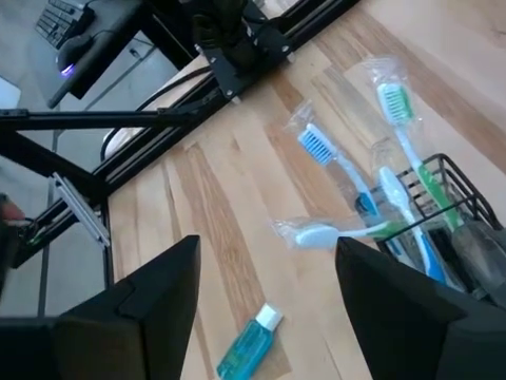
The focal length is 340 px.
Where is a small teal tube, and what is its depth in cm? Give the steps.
Location: (260, 336)
Opposite edges: (237, 337), (265, 355)
Apparent span = sqrt((265 - 237)^2 + (355 - 337)^2) = 33 px
Real span: about 3.3 cm
Depth = focal length * real span / apparent span = 340 * 3.3 / 33 = 34.0 cm
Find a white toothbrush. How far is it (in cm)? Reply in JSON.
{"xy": [391, 185], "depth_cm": 24.6}
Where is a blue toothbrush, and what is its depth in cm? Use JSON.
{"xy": [324, 152], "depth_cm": 24.1}
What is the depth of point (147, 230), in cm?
54.8
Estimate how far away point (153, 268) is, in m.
0.080
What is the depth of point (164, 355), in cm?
7.2
